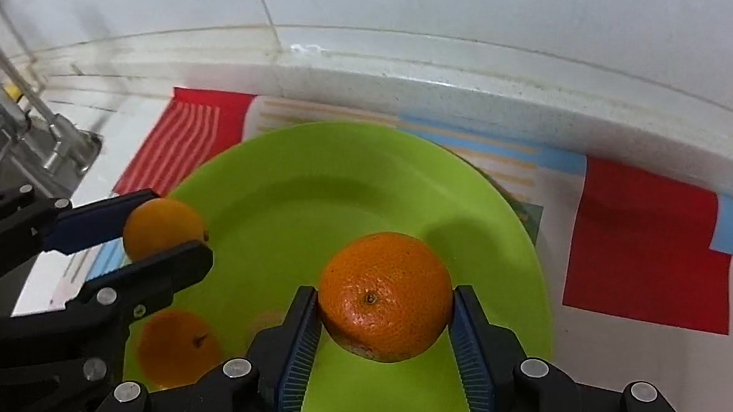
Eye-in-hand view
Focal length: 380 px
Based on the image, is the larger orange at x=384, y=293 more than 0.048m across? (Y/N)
N.
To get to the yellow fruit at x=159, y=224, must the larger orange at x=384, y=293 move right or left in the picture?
Left.
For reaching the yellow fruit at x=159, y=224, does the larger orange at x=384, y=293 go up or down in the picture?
Up.
